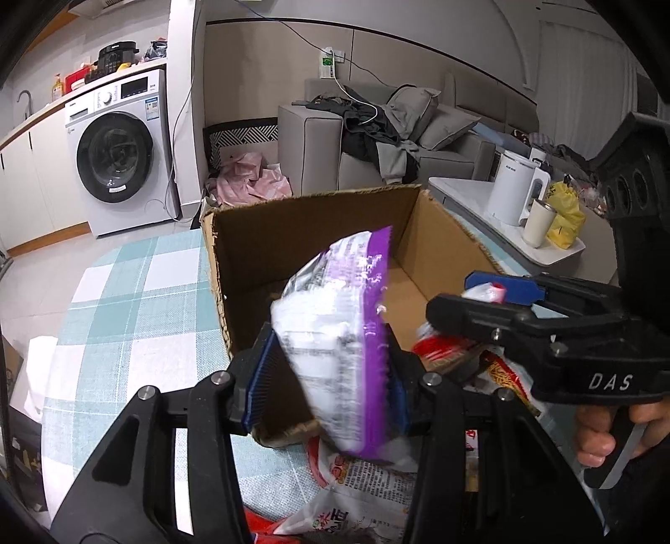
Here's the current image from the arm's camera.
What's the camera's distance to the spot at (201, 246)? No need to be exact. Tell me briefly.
Around 425 millimetres.

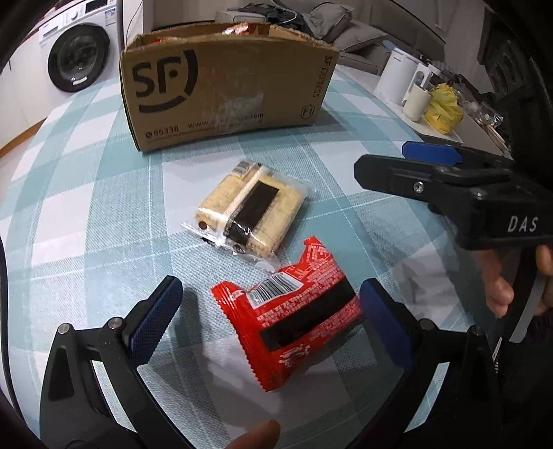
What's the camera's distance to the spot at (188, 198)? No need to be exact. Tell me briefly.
Around 159 millimetres.

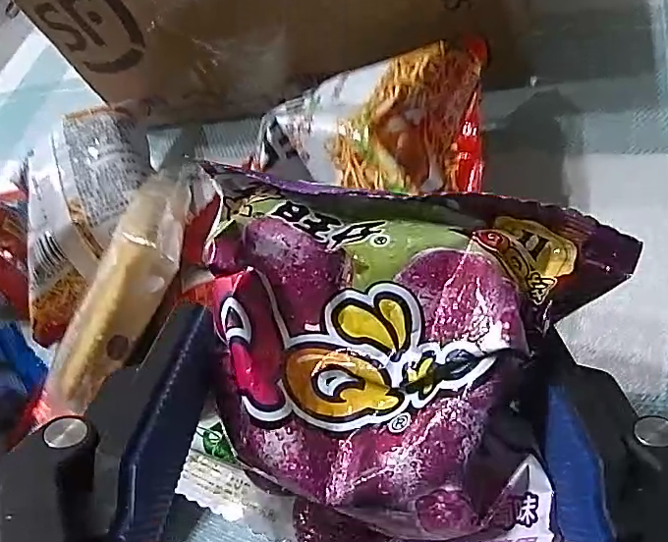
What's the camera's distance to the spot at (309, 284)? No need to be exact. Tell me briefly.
Around 106 millimetres.

